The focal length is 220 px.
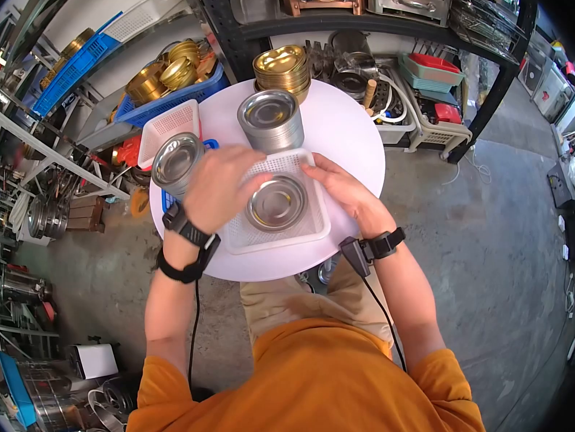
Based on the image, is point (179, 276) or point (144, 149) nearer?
point (179, 276)

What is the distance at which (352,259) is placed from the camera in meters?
0.346

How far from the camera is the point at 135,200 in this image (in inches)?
52.71

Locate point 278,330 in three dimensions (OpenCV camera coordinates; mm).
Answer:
(-17, 279, 494)

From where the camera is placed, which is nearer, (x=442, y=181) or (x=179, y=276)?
(x=179, y=276)

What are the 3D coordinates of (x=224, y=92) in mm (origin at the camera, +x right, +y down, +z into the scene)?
(-195, -393, 611)

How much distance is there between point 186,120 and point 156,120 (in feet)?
0.305

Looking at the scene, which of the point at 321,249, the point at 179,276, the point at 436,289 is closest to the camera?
the point at 179,276

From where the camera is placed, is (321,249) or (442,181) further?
(442,181)

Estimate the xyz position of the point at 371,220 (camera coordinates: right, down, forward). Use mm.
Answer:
(131, 7, 330)

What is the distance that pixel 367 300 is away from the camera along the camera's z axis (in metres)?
0.479

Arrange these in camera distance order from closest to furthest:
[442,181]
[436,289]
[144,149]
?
[144,149]
[436,289]
[442,181]

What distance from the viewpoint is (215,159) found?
25.2 cm

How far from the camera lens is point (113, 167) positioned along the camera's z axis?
1324 millimetres

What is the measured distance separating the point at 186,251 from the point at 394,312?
33.7 cm

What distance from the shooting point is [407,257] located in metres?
0.314

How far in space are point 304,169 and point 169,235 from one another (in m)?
0.235

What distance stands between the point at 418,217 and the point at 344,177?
3.109ft

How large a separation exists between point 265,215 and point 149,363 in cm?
33.2

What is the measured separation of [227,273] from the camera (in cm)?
42.3

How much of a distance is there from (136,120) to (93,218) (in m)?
1.105

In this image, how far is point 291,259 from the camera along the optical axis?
403 millimetres

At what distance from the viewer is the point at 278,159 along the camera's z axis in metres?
0.404
